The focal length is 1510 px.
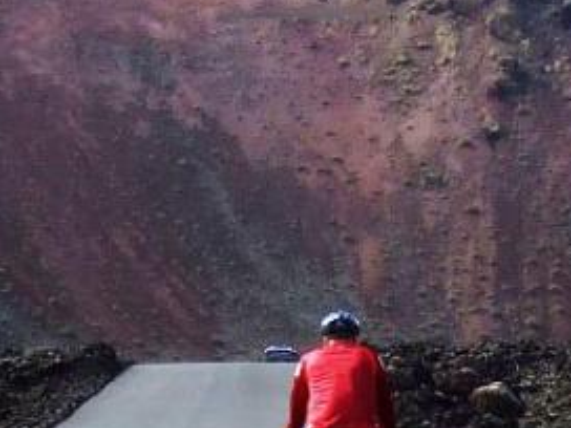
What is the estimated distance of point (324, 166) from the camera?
5153 cm

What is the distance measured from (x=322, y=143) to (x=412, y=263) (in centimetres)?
699

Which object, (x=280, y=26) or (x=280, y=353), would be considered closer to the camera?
(x=280, y=353)

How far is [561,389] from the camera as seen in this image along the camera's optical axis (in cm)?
2005

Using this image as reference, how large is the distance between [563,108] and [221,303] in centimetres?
1608

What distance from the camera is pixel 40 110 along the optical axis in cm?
5029

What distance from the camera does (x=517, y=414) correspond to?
18.6 metres

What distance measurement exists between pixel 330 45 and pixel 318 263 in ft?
42.7

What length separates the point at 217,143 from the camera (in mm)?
51421

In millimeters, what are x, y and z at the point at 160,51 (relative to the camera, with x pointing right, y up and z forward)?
(-4546, 5932, 55578)

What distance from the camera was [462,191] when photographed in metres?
50.2

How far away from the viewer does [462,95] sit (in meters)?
54.0

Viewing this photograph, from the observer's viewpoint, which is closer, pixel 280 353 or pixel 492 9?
pixel 280 353

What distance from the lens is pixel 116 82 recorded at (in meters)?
53.2

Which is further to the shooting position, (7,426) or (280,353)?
(280,353)

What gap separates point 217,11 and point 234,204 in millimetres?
12928

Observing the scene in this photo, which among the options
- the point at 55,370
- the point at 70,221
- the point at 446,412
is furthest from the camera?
the point at 70,221

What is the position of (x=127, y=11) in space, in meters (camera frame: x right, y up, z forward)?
(-5.99, 7.66, 57.76)

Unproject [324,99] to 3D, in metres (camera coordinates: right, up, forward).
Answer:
(1.41, 4.13, 54.58)

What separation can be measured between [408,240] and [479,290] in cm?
338

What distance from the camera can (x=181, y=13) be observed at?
192ft

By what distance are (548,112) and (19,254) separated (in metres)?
20.0

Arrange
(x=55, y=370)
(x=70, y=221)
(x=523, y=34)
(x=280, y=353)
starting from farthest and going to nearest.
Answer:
(x=523, y=34) > (x=70, y=221) > (x=280, y=353) > (x=55, y=370)
